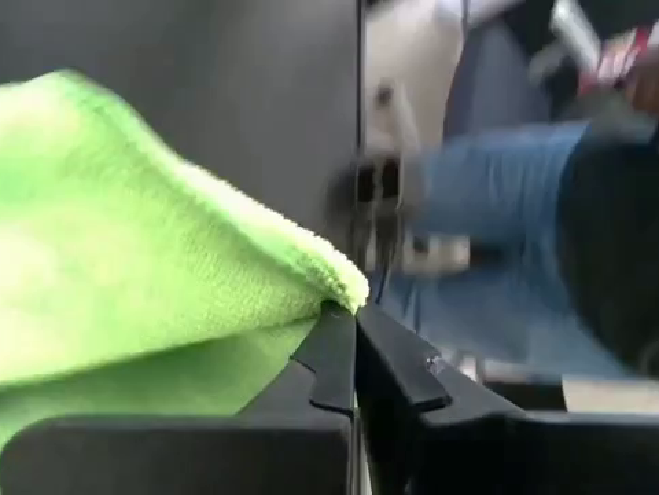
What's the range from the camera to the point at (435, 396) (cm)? 6.2 centimetres
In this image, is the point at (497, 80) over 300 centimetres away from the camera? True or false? false
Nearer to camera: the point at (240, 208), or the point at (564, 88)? the point at (240, 208)
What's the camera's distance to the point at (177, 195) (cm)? 11.3 centimetres
